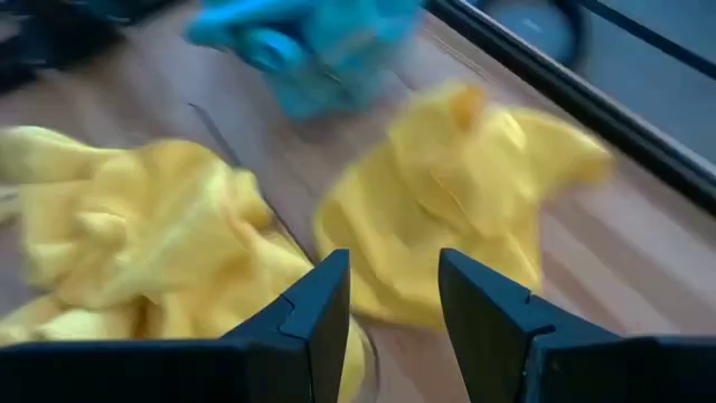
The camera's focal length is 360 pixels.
<question>Please compute the straight-line distance between point (376, 321) and point (198, 146).
(A) 20 centimetres
(B) 14 centimetres</question>
<answer>A</answer>
<question>Estimate how far from the lens point (114, 37) is.
(A) 76 centimetres
(B) 47 centimetres</question>
<answer>B</answer>
<question>quick q: point (592, 283) under 12 centimetres from the cam?
(A) Yes
(B) No</question>
<answer>B</answer>
<question>In terms of distance from the camera, by what margin does point (376, 321) exceed point (63, 228)?
(A) 6 centimetres
(B) 55 centimetres
(C) 13 centimetres
(D) 26 centimetres</question>
<answer>A</answer>
<question>Is distance camera to point (468, 162) smaller than 53 centimetres?
(A) Yes
(B) No</question>
<answer>A</answer>
<question>Determine whether point (328, 134) is positioned at a distance of less than 18 centimetres from the camera.
(A) Yes
(B) No</question>
<answer>B</answer>
<question>From the camera, how far is point (198, 146)?
(A) 45 centimetres
(B) 28 centimetres</question>
<answer>B</answer>
